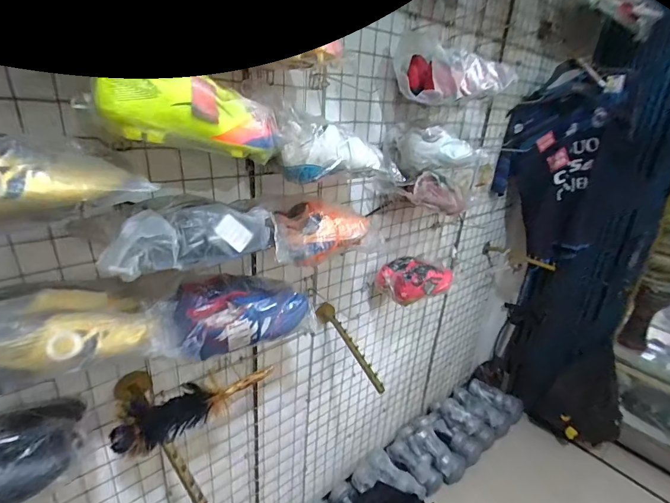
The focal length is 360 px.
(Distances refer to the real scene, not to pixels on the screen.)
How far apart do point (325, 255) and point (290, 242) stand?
13.3 centimetres

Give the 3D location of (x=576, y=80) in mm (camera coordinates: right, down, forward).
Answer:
(991, -699, 1472)

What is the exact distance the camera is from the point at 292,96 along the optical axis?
77.6 centimetres

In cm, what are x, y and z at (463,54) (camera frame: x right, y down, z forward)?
(29.4, -45.0, 82.3)

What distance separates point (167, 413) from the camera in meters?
0.67

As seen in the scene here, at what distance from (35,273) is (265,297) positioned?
36.9 centimetres

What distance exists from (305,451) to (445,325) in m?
0.84

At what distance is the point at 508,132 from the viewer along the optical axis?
4.846 feet

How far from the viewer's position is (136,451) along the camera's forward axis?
61.7 centimetres

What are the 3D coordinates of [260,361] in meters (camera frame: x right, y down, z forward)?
(-0.199, 0.297, 0.972)

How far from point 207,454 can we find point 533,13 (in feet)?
6.04

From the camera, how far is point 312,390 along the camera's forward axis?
46.89 inches

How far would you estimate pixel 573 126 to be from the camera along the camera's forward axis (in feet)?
4.91

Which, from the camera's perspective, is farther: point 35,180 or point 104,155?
point 104,155

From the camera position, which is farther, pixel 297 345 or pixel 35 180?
pixel 297 345

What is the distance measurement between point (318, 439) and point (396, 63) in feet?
4.05

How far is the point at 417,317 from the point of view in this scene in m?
1.52

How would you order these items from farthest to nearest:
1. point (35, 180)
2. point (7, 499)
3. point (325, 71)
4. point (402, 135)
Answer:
point (402, 135) > point (325, 71) > point (7, 499) > point (35, 180)

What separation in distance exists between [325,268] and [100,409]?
60.7 centimetres

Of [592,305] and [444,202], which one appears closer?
[444,202]

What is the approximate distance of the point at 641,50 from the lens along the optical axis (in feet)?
4.89

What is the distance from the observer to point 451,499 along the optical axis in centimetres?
162.7

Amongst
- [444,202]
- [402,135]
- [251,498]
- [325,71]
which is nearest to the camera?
[325,71]
